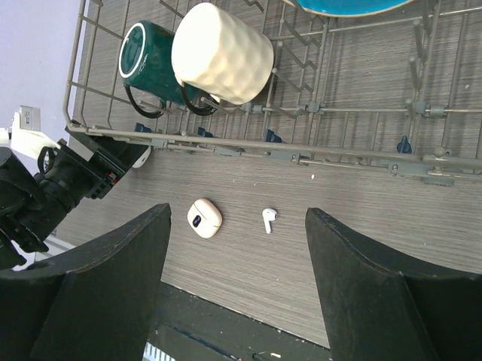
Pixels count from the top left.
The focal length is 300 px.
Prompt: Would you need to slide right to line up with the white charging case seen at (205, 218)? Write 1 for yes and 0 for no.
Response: 0

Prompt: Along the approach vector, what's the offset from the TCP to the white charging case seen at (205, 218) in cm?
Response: 13.7 cm.

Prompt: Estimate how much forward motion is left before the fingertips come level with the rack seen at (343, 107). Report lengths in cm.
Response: 20.1 cm.

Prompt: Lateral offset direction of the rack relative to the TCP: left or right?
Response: Right.

